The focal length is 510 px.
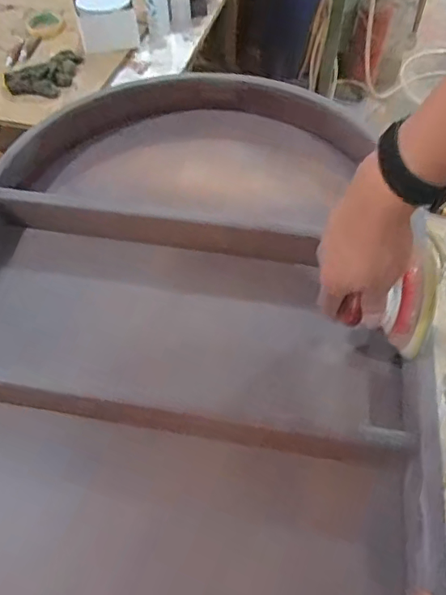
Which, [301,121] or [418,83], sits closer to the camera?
[301,121]

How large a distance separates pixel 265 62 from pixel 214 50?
22.4cm

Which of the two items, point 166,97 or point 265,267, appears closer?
point 265,267

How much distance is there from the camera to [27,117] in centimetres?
104.6

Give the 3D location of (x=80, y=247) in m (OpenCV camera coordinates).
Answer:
(-0.198, -0.069, 0.715)

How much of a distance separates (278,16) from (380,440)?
5.862 ft

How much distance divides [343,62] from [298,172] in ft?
4.838

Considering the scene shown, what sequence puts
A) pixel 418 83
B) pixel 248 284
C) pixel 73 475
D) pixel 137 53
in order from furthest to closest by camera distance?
pixel 418 83 → pixel 137 53 → pixel 248 284 → pixel 73 475

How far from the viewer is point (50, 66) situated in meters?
1.112

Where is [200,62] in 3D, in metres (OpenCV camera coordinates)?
(-0.096, -0.991, 2.155)

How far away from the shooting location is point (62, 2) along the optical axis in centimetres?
129.4

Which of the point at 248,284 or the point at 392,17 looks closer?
the point at 248,284

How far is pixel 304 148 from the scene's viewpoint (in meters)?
0.837

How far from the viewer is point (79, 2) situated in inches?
44.74

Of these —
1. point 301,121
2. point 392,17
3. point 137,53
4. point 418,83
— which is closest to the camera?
point 301,121

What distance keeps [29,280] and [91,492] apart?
288mm

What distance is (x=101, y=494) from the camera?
0.562 meters

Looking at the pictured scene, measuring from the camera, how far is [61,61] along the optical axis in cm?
111.6

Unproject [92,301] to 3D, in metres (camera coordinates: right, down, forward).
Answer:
(-0.168, 0.004, 0.666)

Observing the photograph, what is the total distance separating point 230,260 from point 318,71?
63.64 inches

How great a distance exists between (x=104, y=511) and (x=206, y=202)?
1.362ft

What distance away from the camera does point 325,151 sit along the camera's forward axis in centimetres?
82.9

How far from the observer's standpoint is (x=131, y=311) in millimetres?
659
